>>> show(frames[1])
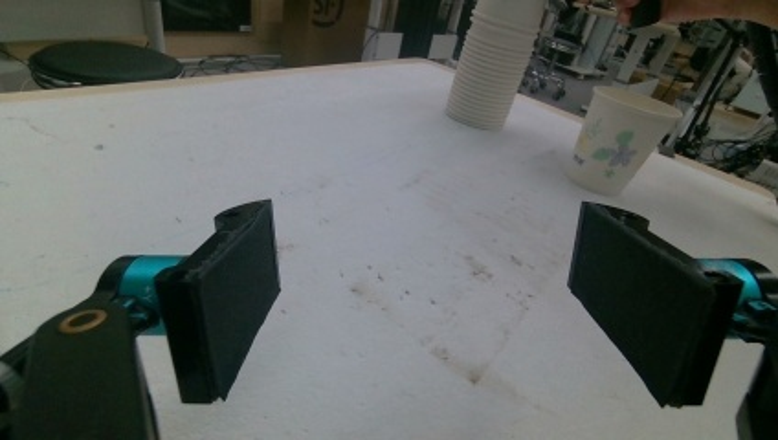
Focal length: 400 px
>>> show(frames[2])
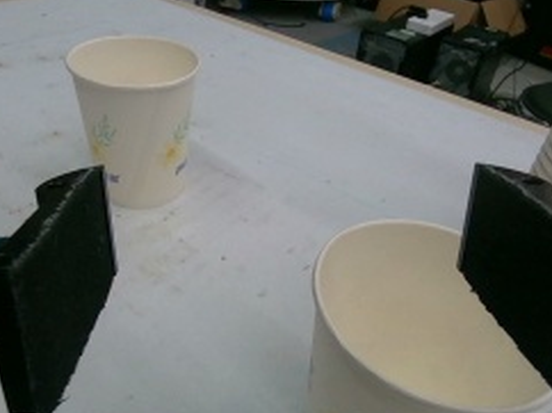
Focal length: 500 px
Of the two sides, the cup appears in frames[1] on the right.
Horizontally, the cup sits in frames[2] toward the left.
